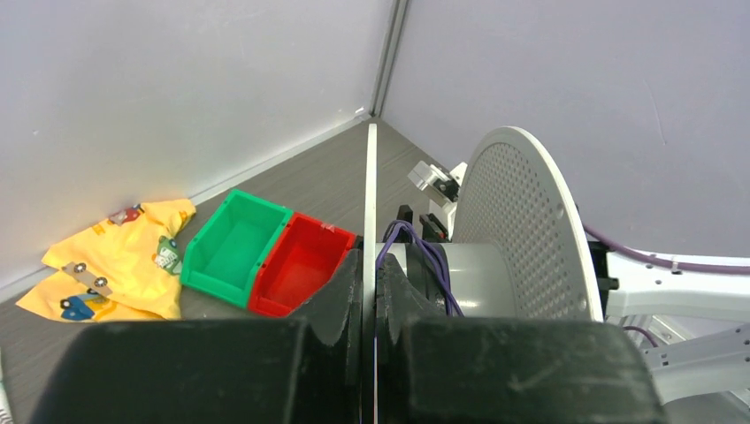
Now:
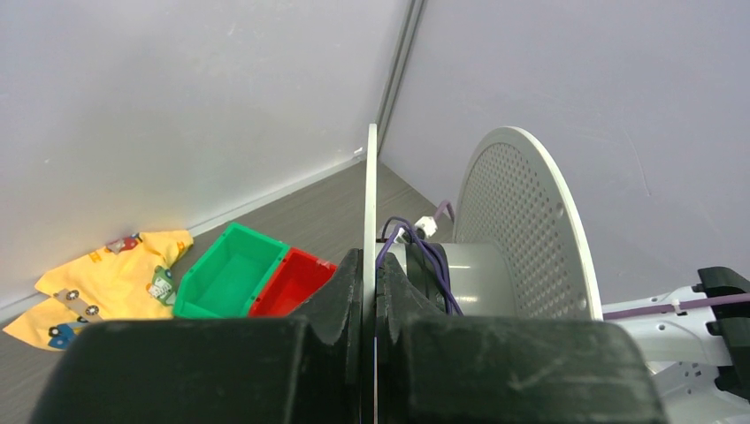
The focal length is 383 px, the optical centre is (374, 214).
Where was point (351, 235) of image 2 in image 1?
[356, 197]
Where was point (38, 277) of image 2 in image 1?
[44, 251]
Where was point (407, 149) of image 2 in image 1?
[410, 106]
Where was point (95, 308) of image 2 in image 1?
[103, 280]
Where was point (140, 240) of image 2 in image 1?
[142, 211]
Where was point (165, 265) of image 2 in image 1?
[169, 235]
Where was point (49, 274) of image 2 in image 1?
[54, 248]
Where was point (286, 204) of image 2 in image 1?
[287, 168]
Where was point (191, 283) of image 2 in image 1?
[196, 252]
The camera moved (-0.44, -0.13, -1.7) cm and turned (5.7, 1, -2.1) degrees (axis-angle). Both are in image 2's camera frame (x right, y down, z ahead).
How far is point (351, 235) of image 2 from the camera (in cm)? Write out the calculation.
Match in image 1: (356, 197)
Lens distortion: small
Corrected for the turn = (356, 197) rotated by (-5.7, -1, 2.1) degrees = (349, 234)
Parallax in x = 349 - 351 = -2 px, too small to triangulate
Depth by eye ≈ 86.2 cm
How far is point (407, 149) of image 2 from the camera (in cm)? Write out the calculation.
Match in image 1: (410, 106)
Lens distortion: small
Corrected for the turn = (410, 106) rotated by (-5.7, -1, 2.1) degrees = (406, 147)
Parallax in y = 147 - 149 = -2 px, too small to triangulate
Depth by eye ≈ 102.8 cm
